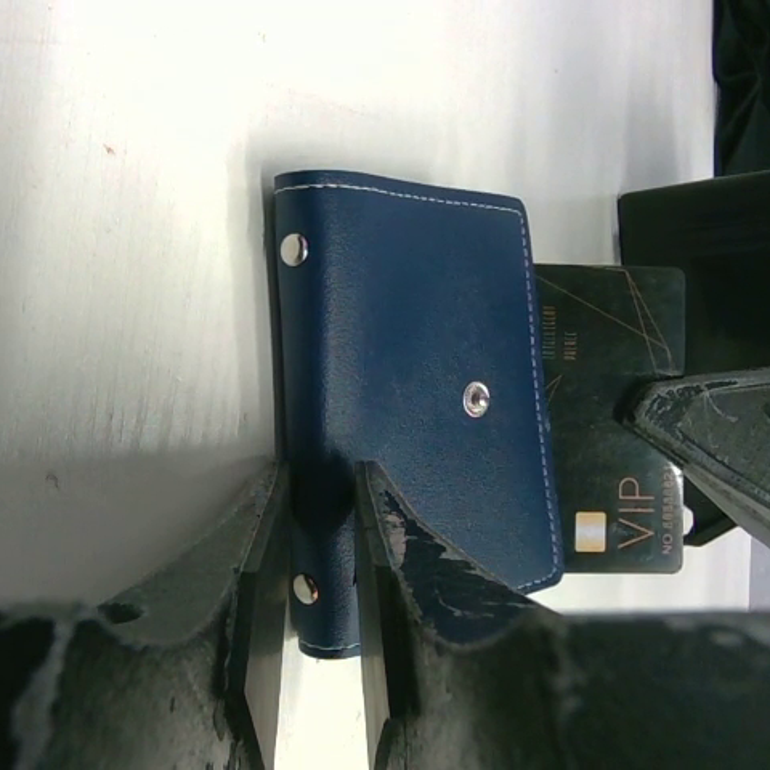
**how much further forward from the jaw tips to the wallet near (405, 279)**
Approx. 3.6 cm.

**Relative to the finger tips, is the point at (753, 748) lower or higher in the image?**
In the image, the point at (753, 748) appears lower than the finger tips.

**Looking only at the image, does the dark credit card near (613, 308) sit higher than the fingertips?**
Yes.

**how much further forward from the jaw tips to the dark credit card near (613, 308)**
Approx. 6.1 cm.

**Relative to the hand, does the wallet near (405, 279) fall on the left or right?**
Easy: right.

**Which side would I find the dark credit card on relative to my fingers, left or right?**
I'd say right.

